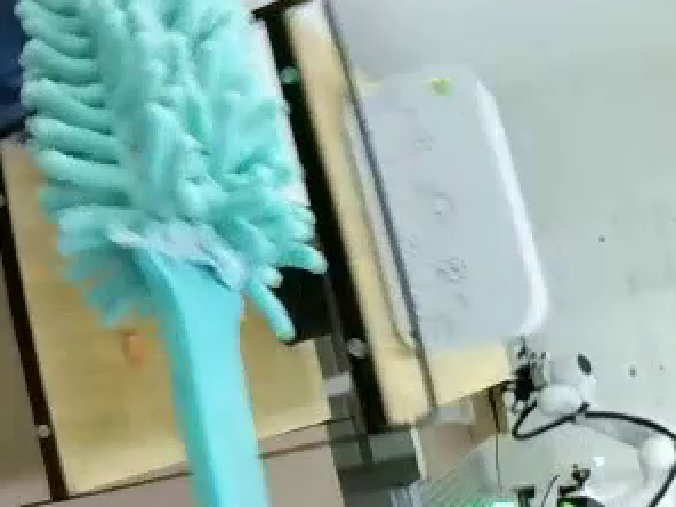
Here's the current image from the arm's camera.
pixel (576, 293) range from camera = 142 in
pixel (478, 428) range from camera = 98 in
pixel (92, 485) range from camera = 17 in
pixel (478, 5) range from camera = 121 in
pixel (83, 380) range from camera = 18 in
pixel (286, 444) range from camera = 41 in
